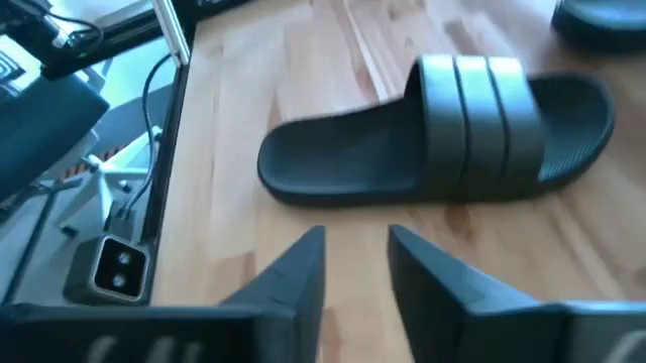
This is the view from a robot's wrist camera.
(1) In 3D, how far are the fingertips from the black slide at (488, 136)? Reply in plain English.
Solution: The distance from the fingertips to the black slide at (488, 136) is 13 centimeters.
